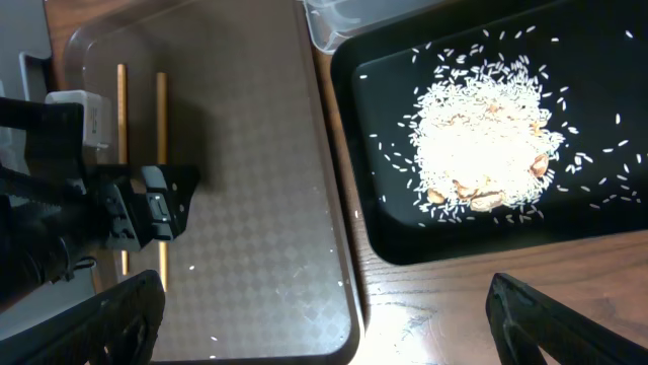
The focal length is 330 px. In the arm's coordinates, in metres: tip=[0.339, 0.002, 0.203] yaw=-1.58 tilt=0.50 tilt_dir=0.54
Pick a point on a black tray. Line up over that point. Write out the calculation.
Black tray: pixel (594, 61)
Going straight down, the gripper lands at: (385, 218)
Gap right in the picture ≈ 0.158 m
Gap up in the picture ≈ 0.127 m
Picture right, in the arm's axes = (cos(yaw), sin(yaw)) = (cos(-1.58), sin(-1.58)) = (-0.009, -1.000)
Picture up, in the arm's axes = (-sin(yaw), cos(yaw)) = (1.000, -0.009)
Move = gap right · picture right + gap up · picture up = 0.158 · (-0.009, -1.000) + 0.127 · (1.000, -0.009) = (0.126, -0.159) m
Goal = tip + move = (0.339, 0.002) + (0.126, -0.159) = (0.465, -0.157) m
Length of the move = √(0.126² + (-0.159)²) = 0.203 m
Lined up to begin with (within 0.02 m)? 0.203 ≥ 0.02, so no
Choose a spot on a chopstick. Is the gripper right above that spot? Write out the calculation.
Chopstick: pixel (163, 120)
Going straight down, the gripper lands at: (385, 218)
Gap right in the picture ≈ -0.240 m
Gap up in the picture ≈ 0.099 m
Picture right, in the arm's axes = (cos(yaw), sin(yaw)) = (cos(-1.58), sin(-1.58)) = (-0.009, -1.000)
Picture up, in the arm's axes = (-sin(yaw), cos(yaw)) = (1.000, -0.009)
Move = gap right · picture right + gap up · picture up = -0.240 · (-0.009, -1.000) + 0.099 · (1.000, -0.009) = (0.101, 0.239) m
Goal = tip + move = (0.339, 0.002) + (0.101, 0.239) = (0.440, 0.241) m
Length of the move = √(0.101² + 0.239²) = 0.259 m
Lined up (within 0.02 m)? 0.259 ≥ 0.02, so no
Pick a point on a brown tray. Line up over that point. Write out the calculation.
Brown tray: pixel (264, 297)
Going straight down, the gripper lands at: (385, 218)
Gap right in the picture ≈ -0.120 m
Gap up in the picture ≈ -0.085 m
Picture right, in the arm's axes = (cos(yaw), sin(yaw)) = (cos(-1.58), sin(-1.58)) = (-0.009, -1.000)
Picture up, in the arm's axes = (-sin(yaw), cos(yaw)) = (1.000, -0.009)
Move = gap right · picture right + gap up · picture up = -0.120 · (-0.009, -1.000) + (-0.085) · (1.000, -0.009) = (-0.084, 0.121) m
Goal = tip + move = (0.339, 0.002) + (-0.084, 0.121) = (0.255, 0.123) m
Length of the move = √((-0.084)² + 0.121²) = 0.147 m
Lined up to begin with (within 0.02 m)? 0.147 ≥ 0.02, so no
